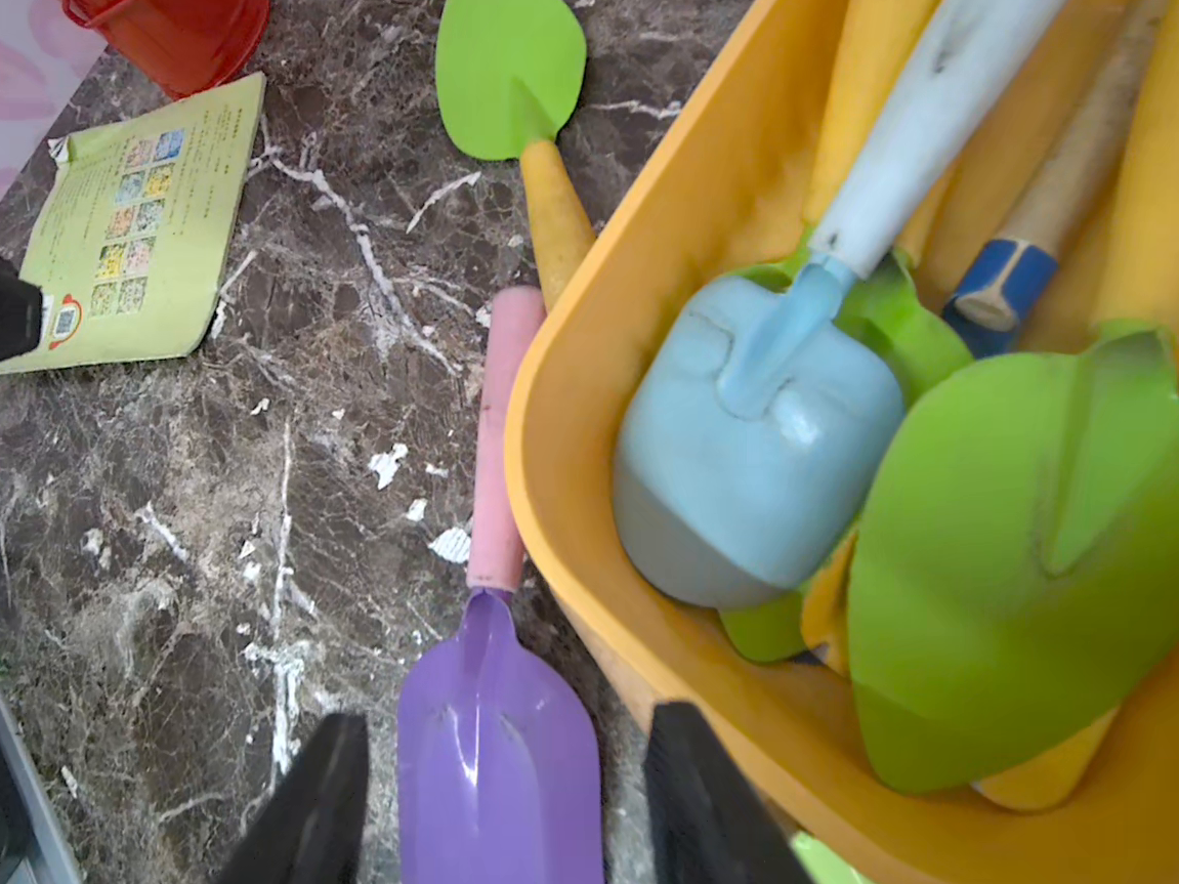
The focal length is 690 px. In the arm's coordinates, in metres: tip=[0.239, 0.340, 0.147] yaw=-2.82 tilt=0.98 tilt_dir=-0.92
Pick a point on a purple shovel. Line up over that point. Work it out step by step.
Purple shovel: pixel (497, 734)
Going straight down, the gripper lands at: (693, 733)
Offset right in the picture ≈ -0.052 m
Offset up in the picture ≈ -0.002 m
Picture right, in the arm's axes = (cos(yaw), sin(yaw)) = (cos(-2.82), sin(-2.82)) = (-0.949, -0.316)
Picture up, in the arm's axes = (-sin(yaw), cos(yaw)) = (0.316, -0.949)
Move = offset right × picture right + offset up × picture up = -0.052 × (-0.949, -0.316) + (-0.002) × (0.316, -0.949) = (0.049, 0.018) m
Target = tip + move = (0.239, 0.340) + (0.049, 0.018) = (0.288, 0.358) m
Distance to move = √(0.049² + 0.018²) = 0.052 m
Lined up to begin with (within 0.02 m)? 0.052 ≥ 0.02, so no
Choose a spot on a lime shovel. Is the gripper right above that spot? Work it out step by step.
Lime shovel: pixel (511, 52)
Going straight down, the gripper lands at: (693, 733)
Offset right in the picture ≈ -0.047 m
Offset up in the picture ≈ 0.258 m
Picture right, in the arm's axes = (cos(yaw), sin(yaw)) = (cos(-2.82), sin(-2.82)) = (-0.949, -0.316)
Picture up, in the arm's axes = (-sin(yaw), cos(yaw)) = (0.316, -0.949)
Move = offset right × picture right + offset up × picture up = -0.047 × (-0.949, -0.316) + 0.258 × (0.316, -0.949) = (0.126, -0.230) m
Target = tip + move = (0.239, 0.340) + (0.126, -0.230) = (0.365, 0.110) m
Distance to move = √(0.126² + (-0.230)²) = 0.262 m
Lined up (within 0.02 m)? 0.262 ≥ 0.02, so no
